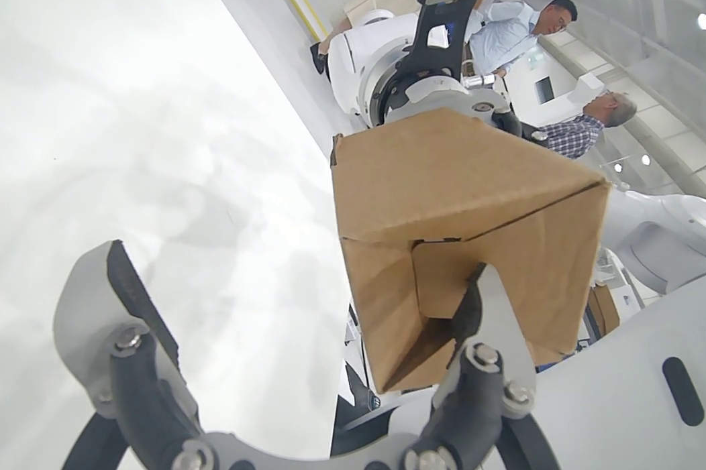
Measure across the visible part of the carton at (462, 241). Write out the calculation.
Real size ≈ 8.0 cm
Edge pixels: (346, 264), (604, 213)
Size in pixels = √((604 - 346)² + (264 - 213)²) = 263 px
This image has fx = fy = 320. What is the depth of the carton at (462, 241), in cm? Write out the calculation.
Distance = focal length × real size / size in pixels = 320 × 8.0 / 263 = 9.7 cm
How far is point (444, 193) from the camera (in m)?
0.103
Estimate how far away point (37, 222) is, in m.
0.235
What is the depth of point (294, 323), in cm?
46.4
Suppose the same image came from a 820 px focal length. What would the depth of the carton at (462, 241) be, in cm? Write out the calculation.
Distance = focal length × real size / size in pixels = 820 × 8.0 / 263 = 24.9 cm
